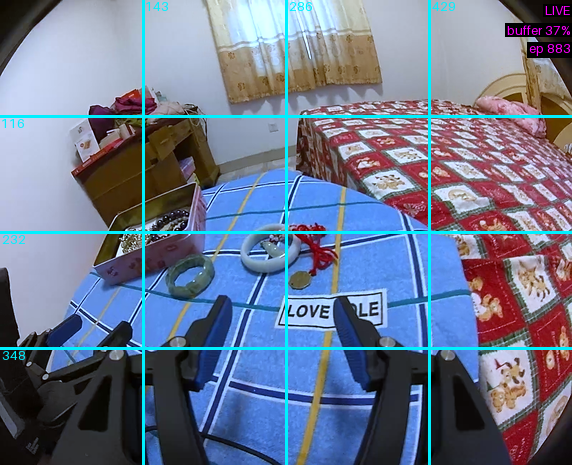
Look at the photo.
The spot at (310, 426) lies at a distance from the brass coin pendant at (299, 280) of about 14 centimetres.
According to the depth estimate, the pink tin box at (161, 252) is 27 centimetres from the camera.
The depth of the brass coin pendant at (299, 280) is 22 centimetres.
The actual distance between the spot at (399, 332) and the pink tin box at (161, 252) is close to 29 centimetres.
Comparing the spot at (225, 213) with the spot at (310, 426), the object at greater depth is the spot at (225, 213).
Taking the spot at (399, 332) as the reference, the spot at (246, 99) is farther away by 155 centimetres.
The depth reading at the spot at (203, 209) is 37 centimetres.
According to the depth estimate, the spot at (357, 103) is 103 centimetres from the camera.
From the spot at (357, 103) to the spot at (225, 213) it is 116 centimetres.
